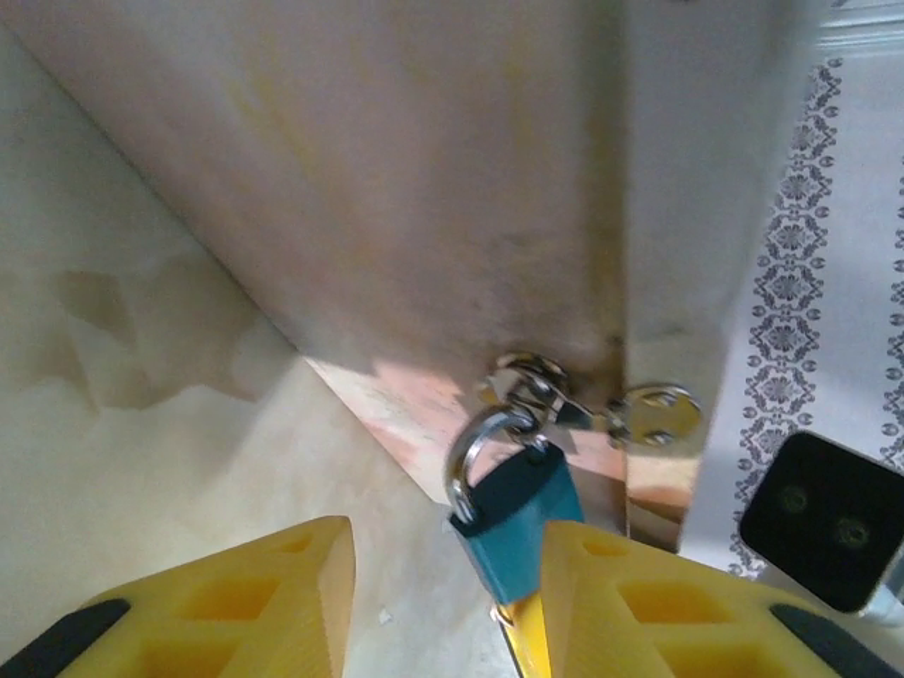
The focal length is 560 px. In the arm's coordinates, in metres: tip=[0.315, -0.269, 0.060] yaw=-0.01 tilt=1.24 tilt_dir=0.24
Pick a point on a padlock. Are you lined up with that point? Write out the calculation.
Padlock: at (520, 516)
Where the gripper would land if lowered straight down: (447, 546)
Gap right in the picture ≈ 0.005 m
Gap up in the picture ≈ 0.005 m
Picture right, in the arm's axes = (cos(yaw), sin(yaw)) = (cos(-0.01), sin(-0.01)) = (1.000, -0.010)
Picture up, in the arm's axes = (-sin(yaw), cos(yaw)) = (0.010, 1.000)
Move = gap right × picture right + gap up × picture up = 0.005 × (1.000, -0.010) + 0.005 × (0.010, 1.000) = (0.005, 0.005) m
Goal = tip + move = (0.315, -0.269) + (0.005, 0.005) = (0.320, -0.264) m
Distance to move = √(0.005² + 0.005²) = 0.007 m
Lined up (within 0.02 m)? 0.007 < 0.02, so yes
